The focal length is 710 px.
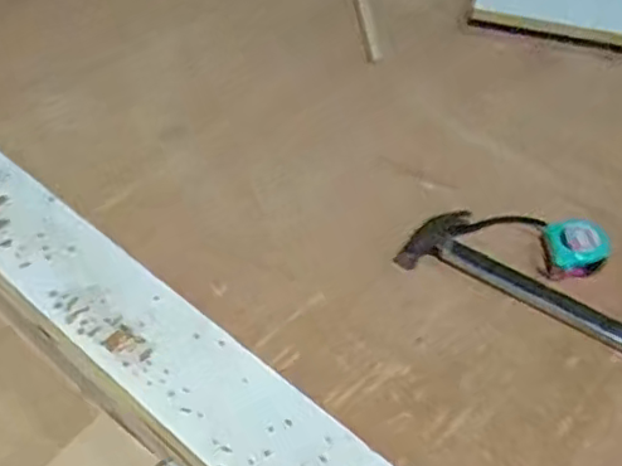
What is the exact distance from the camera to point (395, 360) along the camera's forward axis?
0.75 metres

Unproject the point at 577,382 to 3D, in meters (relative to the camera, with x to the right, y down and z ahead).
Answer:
(0.271, 0.153, 0.732)

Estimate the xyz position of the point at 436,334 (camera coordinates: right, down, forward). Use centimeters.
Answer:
(13.5, 11.0, 77.1)

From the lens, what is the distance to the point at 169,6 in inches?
46.38

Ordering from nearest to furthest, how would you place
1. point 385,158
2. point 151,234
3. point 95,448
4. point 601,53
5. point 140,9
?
point 95,448 < point 151,234 < point 385,158 < point 601,53 < point 140,9

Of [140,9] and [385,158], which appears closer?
[385,158]

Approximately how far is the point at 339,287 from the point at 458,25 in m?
0.50

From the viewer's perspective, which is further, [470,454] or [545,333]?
[545,333]

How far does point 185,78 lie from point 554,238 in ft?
1.90

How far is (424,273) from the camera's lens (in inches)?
32.17

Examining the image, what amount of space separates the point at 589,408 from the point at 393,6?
2.276 feet

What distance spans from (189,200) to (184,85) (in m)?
0.27

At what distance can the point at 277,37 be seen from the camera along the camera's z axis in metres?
1.13

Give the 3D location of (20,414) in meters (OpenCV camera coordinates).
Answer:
(-0.296, 0.186, 0.700)

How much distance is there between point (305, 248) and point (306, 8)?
1.634 feet

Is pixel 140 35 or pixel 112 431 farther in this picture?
pixel 140 35

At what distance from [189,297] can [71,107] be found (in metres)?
0.41

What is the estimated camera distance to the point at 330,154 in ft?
3.15

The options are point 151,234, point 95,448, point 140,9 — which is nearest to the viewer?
point 95,448

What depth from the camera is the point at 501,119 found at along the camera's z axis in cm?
96.4

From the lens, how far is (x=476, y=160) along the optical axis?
933 mm

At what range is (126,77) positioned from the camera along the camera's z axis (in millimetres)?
1078

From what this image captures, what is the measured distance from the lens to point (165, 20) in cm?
115.8
